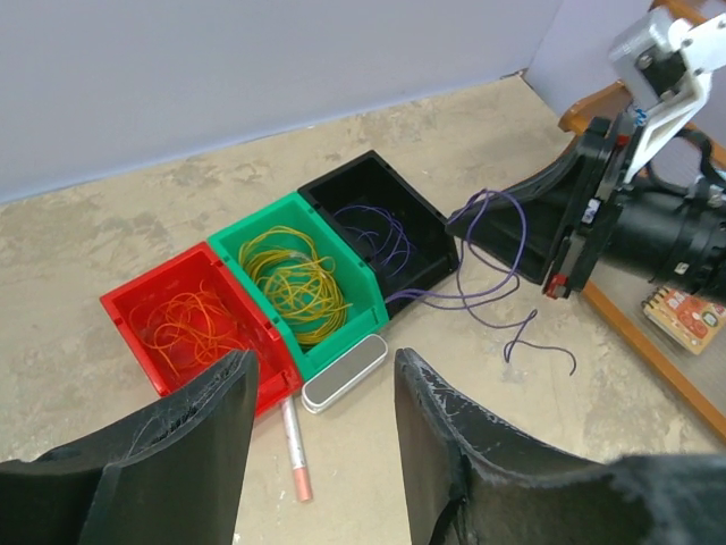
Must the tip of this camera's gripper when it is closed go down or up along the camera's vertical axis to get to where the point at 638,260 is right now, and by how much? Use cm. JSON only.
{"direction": "up", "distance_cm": 3.3}

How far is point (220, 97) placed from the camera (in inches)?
25.14

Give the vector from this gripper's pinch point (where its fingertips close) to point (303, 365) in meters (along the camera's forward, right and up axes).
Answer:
(0.348, -0.049, -0.068)

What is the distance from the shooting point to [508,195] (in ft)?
1.040

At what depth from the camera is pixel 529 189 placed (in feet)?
1.008

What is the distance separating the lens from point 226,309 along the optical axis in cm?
55.4

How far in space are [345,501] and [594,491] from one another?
1.609 feet

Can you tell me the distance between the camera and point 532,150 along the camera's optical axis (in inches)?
30.88

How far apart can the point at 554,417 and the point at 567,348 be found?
0.093m

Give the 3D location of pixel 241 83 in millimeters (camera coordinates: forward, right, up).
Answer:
(635, -160, 248)

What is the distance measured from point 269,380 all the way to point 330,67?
1.463ft

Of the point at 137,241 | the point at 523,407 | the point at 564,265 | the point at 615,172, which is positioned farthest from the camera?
the point at 137,241

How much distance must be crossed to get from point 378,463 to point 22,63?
554 millimetres

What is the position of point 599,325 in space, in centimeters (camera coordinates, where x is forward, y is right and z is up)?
(62.9, 30.3, -6.7)

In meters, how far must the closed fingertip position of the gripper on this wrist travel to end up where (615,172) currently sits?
0.200

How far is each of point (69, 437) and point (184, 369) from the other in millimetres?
125

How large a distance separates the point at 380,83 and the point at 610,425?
0.566 meters

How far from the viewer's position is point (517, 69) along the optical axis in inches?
35.02

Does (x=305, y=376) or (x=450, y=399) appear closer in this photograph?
(x=450, y=399)

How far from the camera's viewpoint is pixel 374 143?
0.741m

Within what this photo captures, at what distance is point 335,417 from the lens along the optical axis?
20.49 inches

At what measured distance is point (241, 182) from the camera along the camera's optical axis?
2.185ft

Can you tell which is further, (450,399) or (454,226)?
(454,226)

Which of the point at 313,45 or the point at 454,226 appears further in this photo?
the point at 313,45

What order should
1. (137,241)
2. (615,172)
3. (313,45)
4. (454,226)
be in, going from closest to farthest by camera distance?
(615,172)
(454,226)
(137,241)
(313,45)

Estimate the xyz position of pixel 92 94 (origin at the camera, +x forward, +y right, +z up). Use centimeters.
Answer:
(55.3, -31.3, 20.5)

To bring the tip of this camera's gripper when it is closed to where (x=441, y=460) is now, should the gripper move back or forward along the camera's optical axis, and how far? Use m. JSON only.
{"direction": "back", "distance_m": 0.071}
